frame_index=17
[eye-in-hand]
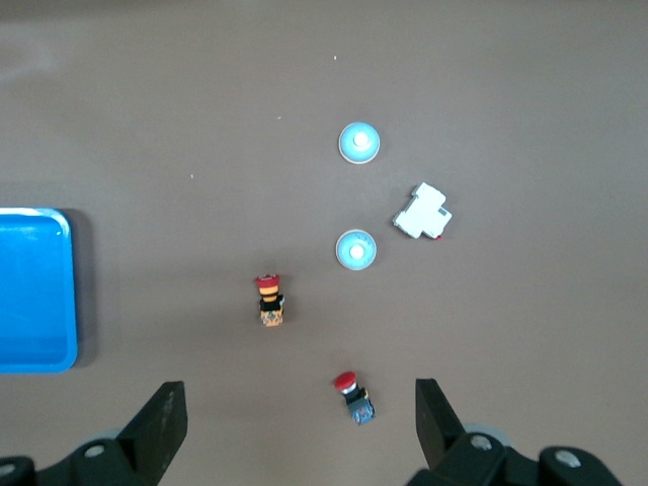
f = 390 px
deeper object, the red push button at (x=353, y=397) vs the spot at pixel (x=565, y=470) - The red push button at (x=353, y=397).
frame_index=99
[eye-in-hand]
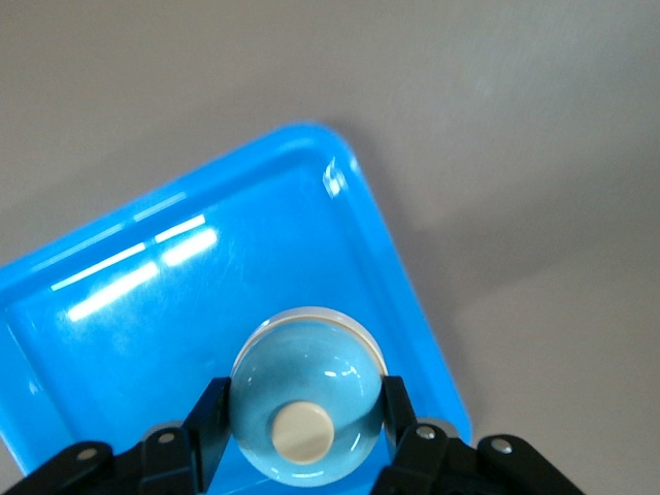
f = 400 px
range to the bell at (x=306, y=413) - 123 mm.
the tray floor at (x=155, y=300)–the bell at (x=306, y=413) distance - 221 mm.
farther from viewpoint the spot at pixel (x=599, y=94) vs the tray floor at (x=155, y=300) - The tray floor at (x=155, y=300).
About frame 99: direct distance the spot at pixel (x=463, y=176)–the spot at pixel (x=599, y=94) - 102 mm.
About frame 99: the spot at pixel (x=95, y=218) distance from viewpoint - 302 mm.
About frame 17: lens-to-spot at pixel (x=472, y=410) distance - 653 mm.
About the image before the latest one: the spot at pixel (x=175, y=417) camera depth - 140 mm.
